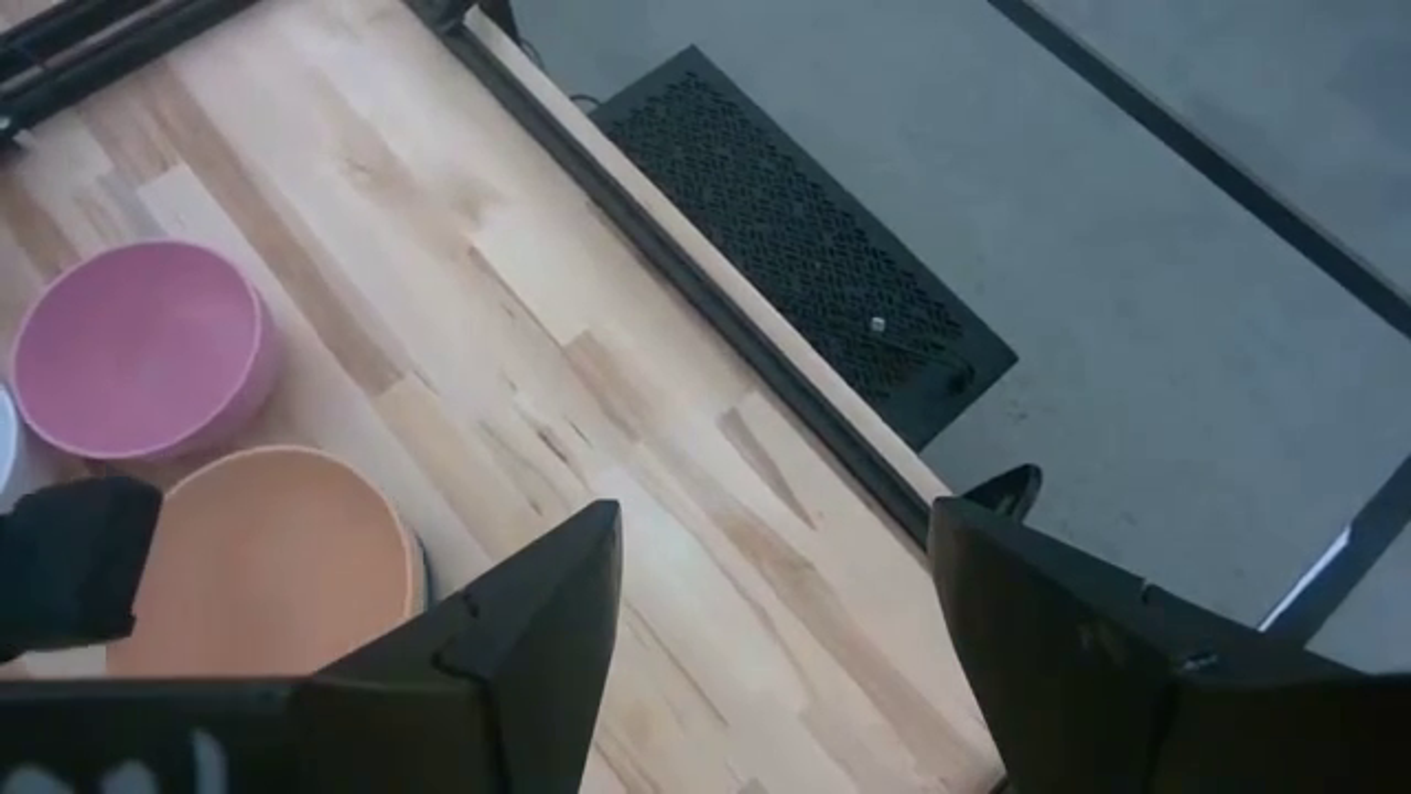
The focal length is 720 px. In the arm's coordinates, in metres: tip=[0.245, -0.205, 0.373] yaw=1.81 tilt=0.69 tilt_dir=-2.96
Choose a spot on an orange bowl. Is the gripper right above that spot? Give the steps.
Orange bowl: at (300, 548)
Spot straight below the gripper: (697, 615)
Gap right in the image ≈ -0.247 m
Gap up in the image ≈ 0.035 m
Image right, in the arm's axes = (cos(yaw), sin(yaw)) = (cos(1.81), sin(1.81)) = (-0.237, 0.972)
Image up, in the arm's axes = (-sin(yaw), cos(yaw)) = (-0.972, -0.237)
Move = gap right × image right + gap up × image up = -0.247 × (-0.237, 0.972) + 0.035 × (-0.972, -0.237) = (0.025, -0.248) m
Target = tip + move = (0.245, -0.205) + (0.025, -0.248) = (0.270, -0.453) m
Distance to move = √(0.025² + (-0.248)²) = 0.249 m
Lined up (within 0.02 m)? 0.249 ≥ 0.02, so no
